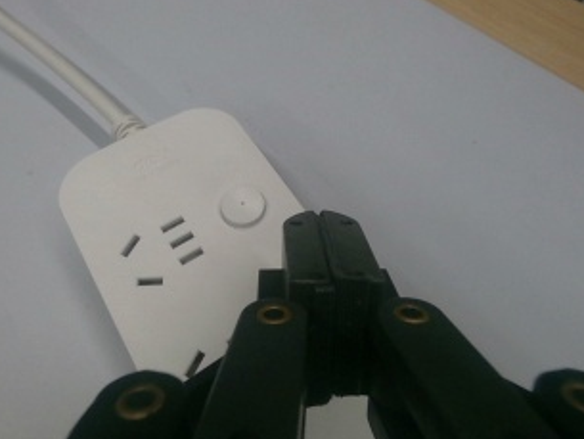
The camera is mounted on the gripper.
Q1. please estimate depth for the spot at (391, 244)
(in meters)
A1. Approx. 0.167m.

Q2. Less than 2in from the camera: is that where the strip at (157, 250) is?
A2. Nope.

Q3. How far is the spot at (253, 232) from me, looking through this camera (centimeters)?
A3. Approx. 13.1cm.

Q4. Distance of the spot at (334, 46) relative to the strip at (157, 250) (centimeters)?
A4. Approx. 14.7cm.

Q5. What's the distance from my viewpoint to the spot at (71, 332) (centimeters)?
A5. Approx. 14.3cm.

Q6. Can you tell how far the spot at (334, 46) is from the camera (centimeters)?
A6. Approx. 21.6cm.

